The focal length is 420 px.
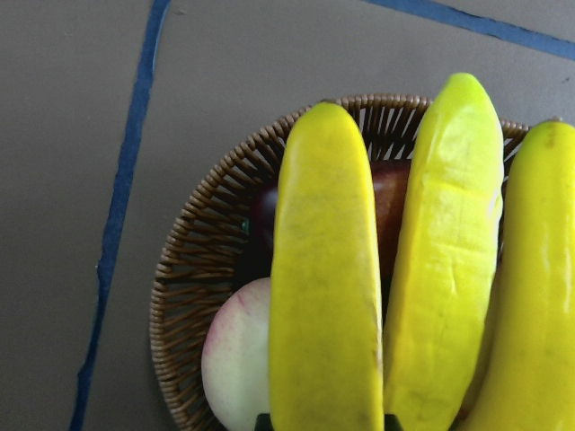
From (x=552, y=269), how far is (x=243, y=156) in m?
0.14

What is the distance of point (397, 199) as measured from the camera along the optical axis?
18.0 cm

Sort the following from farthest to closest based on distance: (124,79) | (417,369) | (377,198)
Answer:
(124,79) → (377,198) → (417,369)

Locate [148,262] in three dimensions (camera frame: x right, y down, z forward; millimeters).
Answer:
(-83, 29, 245)

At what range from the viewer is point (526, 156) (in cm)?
17.6

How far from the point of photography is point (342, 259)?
12.5 cm

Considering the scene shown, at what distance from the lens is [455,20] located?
0.24 metres

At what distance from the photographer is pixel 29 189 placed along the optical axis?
237 millimetres

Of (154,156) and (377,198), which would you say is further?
(154,156)

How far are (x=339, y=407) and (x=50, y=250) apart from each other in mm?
199

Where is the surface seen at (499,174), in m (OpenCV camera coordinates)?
(0.082, -0.015, 0.161)

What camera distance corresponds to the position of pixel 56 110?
0.23 metres

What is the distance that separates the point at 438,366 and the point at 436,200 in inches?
2.45

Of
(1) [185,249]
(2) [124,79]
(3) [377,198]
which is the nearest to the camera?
(3) [377,198]

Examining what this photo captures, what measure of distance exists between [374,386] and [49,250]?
206 mm

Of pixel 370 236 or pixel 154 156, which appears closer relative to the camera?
pixel 370 236

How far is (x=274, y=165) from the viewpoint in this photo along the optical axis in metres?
0.21

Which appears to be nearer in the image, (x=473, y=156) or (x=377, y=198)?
(x=473, y=156)

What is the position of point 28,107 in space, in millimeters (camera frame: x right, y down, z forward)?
(-146, -60, 233)

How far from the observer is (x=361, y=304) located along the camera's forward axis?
12.2cm

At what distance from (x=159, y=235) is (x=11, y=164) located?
0.09 meters

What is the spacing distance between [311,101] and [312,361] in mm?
162

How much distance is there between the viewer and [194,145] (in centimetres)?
24.0
